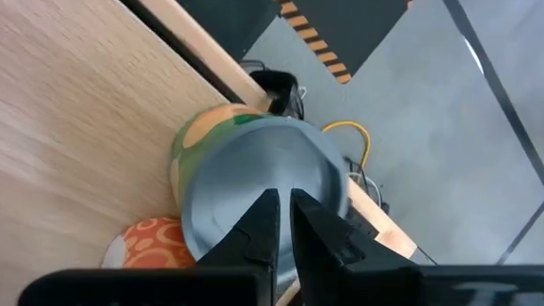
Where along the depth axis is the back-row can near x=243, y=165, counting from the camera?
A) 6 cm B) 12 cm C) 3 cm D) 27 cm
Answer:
B) 12 cm
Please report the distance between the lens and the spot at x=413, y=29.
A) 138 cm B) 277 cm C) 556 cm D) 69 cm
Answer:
A) 138 cm
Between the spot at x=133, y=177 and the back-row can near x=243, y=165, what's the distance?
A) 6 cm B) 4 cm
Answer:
A) 6 cm
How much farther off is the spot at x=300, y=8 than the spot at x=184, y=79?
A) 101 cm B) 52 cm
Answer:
A) 101 cm
